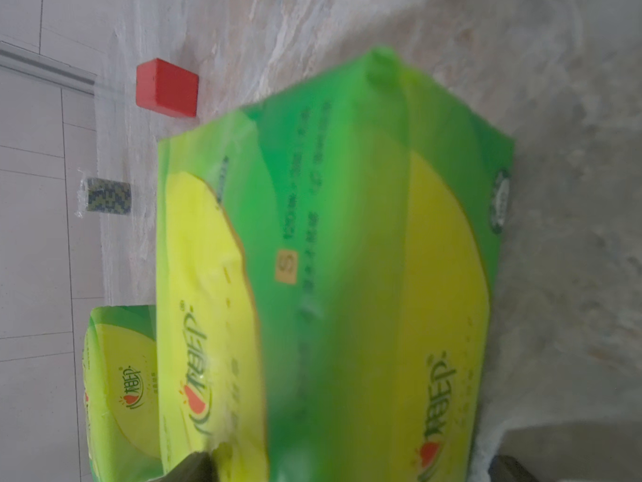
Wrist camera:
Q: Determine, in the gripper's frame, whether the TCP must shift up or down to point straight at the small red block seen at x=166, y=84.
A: Up.
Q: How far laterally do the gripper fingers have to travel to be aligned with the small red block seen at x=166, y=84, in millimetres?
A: Left: 139 mm.
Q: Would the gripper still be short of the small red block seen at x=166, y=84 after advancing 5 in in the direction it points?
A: Yes.
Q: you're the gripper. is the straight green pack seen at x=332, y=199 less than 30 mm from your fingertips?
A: No.
